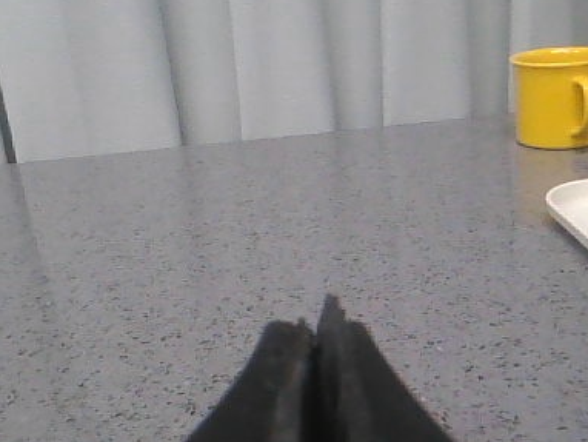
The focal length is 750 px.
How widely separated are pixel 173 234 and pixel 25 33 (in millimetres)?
289

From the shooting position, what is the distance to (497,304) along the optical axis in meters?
0.35

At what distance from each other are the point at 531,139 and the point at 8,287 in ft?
1.29

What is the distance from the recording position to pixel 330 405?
0.326 feet

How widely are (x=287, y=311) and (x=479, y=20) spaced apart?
1.413ft

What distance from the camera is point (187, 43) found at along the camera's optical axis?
2.252 feet

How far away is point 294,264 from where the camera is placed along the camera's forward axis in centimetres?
42.2

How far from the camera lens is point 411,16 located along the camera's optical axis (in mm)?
671

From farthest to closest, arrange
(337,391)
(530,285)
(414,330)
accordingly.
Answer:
1. (530,285)
2. (414,330)
3. (337,391)

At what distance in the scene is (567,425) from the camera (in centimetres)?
26.4

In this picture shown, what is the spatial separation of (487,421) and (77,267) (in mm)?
272

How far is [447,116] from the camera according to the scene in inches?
27.95

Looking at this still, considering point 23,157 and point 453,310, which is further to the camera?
point 23,157

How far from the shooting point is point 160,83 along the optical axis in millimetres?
685

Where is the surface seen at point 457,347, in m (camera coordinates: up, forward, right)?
(-0.054, 0.321, 0.070)

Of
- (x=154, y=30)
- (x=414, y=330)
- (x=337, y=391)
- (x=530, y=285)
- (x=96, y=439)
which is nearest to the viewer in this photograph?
(x=337, y=391)

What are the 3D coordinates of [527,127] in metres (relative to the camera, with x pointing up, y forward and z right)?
(0.074, 0.587, 0.183)

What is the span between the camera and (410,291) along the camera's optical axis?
37.5 centimetres

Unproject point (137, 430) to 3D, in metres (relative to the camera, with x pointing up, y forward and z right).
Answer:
(-0.079, 0.290, -0.059)

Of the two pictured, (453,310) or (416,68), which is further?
(416,68)

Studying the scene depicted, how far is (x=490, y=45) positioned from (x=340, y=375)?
2.140 feet

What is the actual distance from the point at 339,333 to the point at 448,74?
61.9 cm
